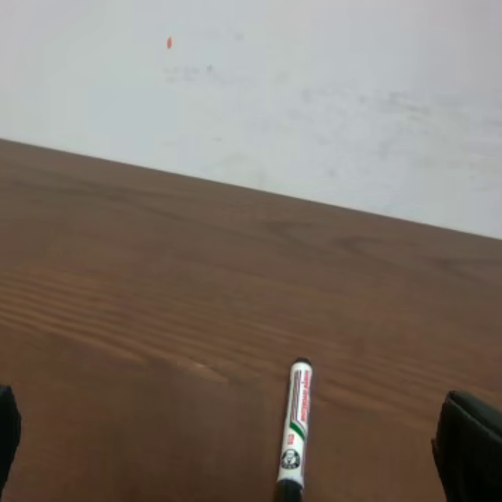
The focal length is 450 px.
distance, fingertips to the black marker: 18.6 cm
